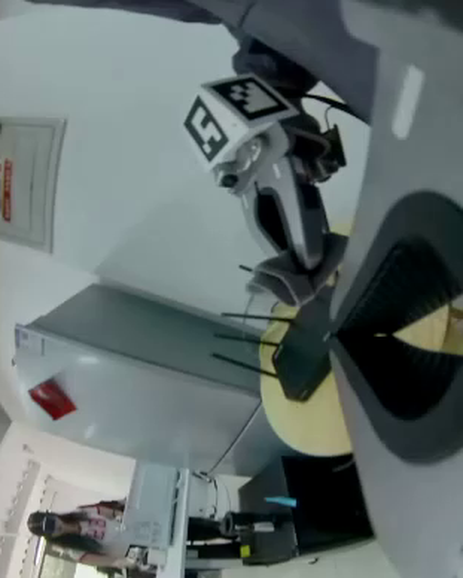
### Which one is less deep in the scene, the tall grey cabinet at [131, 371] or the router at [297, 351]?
the router

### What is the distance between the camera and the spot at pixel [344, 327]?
approx. 0.097 m

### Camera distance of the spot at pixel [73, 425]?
approx. 0.648 m

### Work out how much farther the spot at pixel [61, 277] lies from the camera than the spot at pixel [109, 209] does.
approx. 0.316 m

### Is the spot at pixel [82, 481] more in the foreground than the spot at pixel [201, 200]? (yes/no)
no

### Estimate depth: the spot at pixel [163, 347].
approx. 0.740 m

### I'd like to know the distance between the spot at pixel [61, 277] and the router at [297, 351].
approx. 1.157 m

